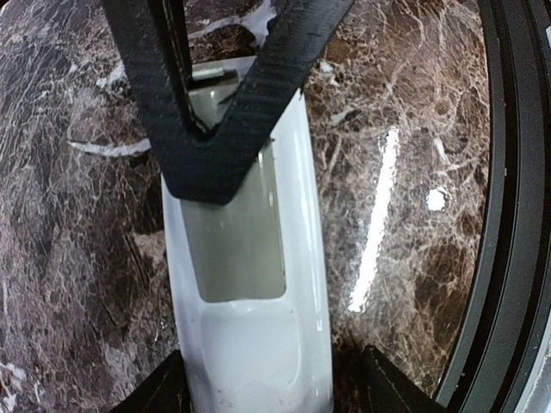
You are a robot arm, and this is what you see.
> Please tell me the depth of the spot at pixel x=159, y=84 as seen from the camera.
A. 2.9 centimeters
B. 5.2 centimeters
B. 5.2 centimeters
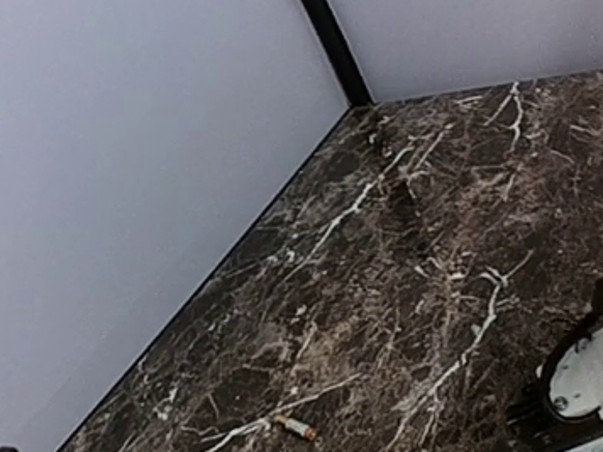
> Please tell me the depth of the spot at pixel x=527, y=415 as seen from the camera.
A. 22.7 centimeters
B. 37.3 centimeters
B. 37.3 centimeters
